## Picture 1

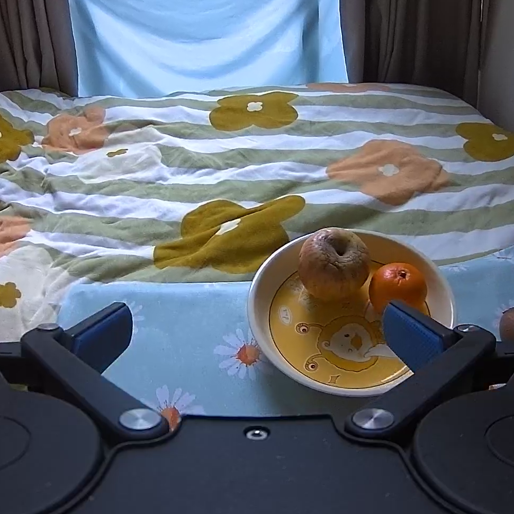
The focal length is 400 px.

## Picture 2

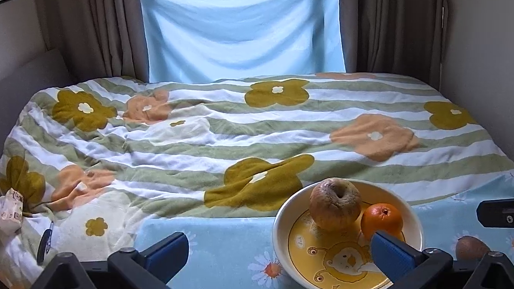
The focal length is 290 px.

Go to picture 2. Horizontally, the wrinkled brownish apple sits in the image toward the right.
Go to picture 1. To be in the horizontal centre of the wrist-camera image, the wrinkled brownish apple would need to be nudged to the left.
